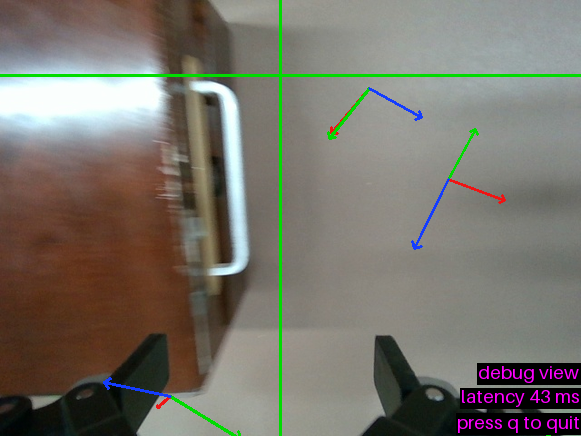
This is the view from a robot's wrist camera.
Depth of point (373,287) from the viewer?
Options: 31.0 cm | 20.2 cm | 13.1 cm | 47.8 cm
47.8 cm
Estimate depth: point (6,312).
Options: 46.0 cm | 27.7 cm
27.7 cm
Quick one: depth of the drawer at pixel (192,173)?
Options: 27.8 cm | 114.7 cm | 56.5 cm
27.8 cm
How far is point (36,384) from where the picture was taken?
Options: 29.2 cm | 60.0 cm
29.2 cm
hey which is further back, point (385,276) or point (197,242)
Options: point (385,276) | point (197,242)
point (385,276)
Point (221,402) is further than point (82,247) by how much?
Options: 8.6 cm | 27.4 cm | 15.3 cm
27.4 cm
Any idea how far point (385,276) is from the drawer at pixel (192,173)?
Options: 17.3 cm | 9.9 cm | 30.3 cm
30.3 cm
